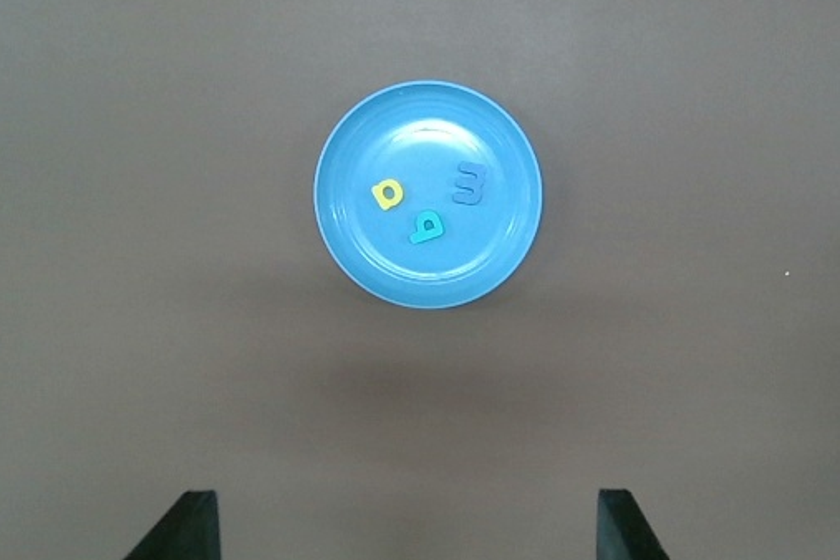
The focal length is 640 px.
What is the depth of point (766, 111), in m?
0.566
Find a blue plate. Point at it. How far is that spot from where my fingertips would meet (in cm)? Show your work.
Where the fingertips would meet: pixel (410, 503), depth ~ 16.4 cm
Blue plate: pixel (429, 178), depth ~ 57.2 cm
Forward = object depth - fingertip depth = 57.2 - 16.4 = 40.8 cm
Right of the fingertips ~ -0.8 cm
Down from the fingertips ~ -13.6 cm
Distance = sqrt(forward**2 + right**2 + down**2) = sqrt(40.8**2 + (-0.8)**2 + (-13.6)**2) = 43.0 cm
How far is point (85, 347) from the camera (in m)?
0.606
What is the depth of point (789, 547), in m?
0.640
